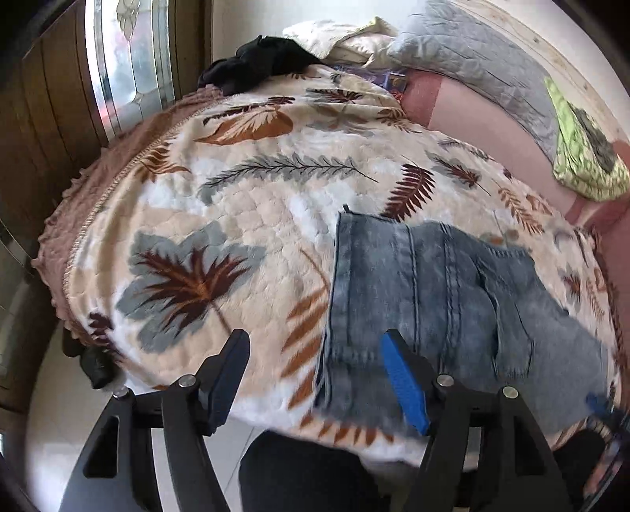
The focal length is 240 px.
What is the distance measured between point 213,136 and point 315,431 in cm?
41.4

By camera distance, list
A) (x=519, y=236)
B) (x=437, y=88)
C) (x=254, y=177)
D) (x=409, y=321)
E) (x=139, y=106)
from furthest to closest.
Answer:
1. (x=139, y=106)
2. (x=437, y=88)
3. (x=519, y=236)
4. (x=254, y=177)
5. (x=409, y=321)

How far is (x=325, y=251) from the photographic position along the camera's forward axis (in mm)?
231

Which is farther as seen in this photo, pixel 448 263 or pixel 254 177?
pixel 254 177

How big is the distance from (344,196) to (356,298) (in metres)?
0.15

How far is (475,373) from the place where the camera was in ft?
0.49

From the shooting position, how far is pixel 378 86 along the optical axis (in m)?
0.52

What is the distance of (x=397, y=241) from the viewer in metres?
0.20

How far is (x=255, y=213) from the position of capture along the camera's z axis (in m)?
0.24

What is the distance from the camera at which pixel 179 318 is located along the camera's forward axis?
0.599ft

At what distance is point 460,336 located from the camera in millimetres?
161

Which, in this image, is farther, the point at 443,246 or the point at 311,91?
the point at 311,91

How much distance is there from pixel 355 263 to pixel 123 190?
0.981 ft

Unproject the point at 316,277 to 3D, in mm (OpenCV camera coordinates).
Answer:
(2, 6, 215)

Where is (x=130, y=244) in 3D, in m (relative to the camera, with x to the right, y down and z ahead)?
(-0.197, -0.028, 0.203)

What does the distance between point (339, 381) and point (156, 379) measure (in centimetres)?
16.2

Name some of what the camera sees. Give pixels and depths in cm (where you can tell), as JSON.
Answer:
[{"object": "cream leaf-print quilted blanket", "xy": [244, 221], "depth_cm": 23.7}, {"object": "tall patterned-glass window", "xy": [130, 67]}]

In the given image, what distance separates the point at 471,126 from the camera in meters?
0.49
